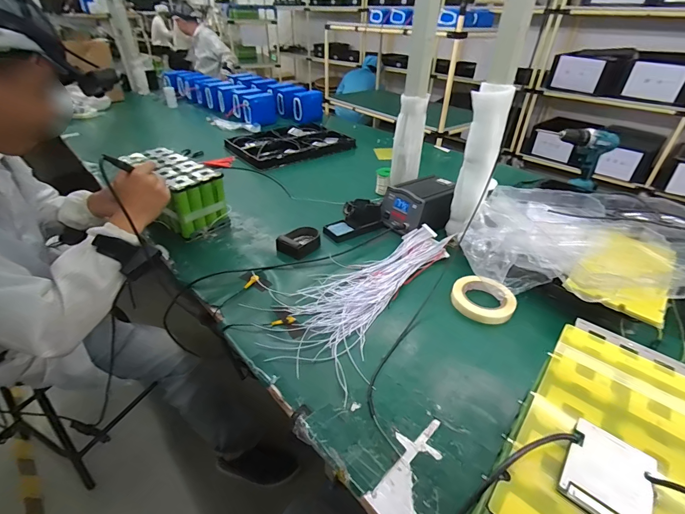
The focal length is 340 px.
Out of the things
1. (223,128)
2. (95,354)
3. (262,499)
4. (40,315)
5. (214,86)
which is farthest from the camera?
(214,86)

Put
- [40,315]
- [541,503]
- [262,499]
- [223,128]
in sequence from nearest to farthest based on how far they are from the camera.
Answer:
[541,503], [40,315], [262,499], [223,128]

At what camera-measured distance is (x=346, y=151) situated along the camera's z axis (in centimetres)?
143.7

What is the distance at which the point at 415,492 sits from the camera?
408mm

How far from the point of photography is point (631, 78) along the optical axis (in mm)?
2108

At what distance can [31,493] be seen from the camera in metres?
0.936

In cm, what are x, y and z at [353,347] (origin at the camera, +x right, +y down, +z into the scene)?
(1.8, 15.2, 57.6)

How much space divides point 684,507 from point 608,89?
2.714 m

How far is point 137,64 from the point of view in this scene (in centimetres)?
216.8

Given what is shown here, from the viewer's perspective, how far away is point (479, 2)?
5.433 feet

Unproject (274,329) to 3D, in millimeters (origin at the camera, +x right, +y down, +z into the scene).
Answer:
(-120, 127, 601)

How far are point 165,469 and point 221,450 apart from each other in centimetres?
27.3

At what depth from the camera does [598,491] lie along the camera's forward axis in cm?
28.0

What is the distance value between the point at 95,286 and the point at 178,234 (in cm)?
31.1

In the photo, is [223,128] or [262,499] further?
[223,128]

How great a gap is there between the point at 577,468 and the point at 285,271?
0.574m

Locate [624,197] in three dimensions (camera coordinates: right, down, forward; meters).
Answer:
(0.681, -0.145, 0.827)

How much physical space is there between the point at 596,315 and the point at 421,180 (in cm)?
49.6

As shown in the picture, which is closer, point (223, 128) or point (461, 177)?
point (461, 177)

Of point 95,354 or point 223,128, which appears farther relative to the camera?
point 223,128

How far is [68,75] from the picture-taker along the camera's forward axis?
27.87 inches

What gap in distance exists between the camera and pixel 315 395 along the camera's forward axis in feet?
1.646

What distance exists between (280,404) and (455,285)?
404 mm
